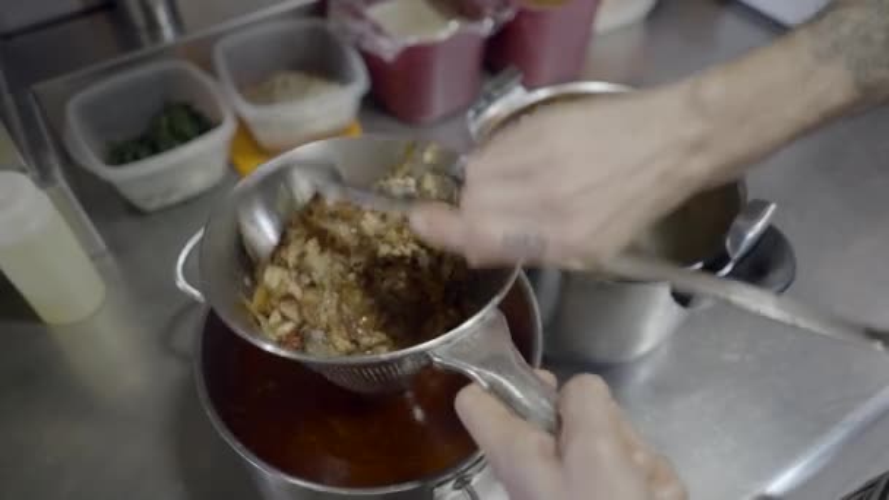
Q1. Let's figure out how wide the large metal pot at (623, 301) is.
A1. Looks like 25.6 centimetres.

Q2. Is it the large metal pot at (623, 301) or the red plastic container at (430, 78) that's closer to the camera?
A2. The large metal pot, by the look of it.

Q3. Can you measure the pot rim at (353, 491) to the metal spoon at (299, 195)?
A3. Looks like 26.2 centimetres.

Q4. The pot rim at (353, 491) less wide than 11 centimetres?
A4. no

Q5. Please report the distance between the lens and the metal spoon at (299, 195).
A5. The camera is 101.9 centimetres from the metal spoon at (299, 195).

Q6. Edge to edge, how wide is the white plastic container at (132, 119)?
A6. That'd be about 16.6 centimetres.

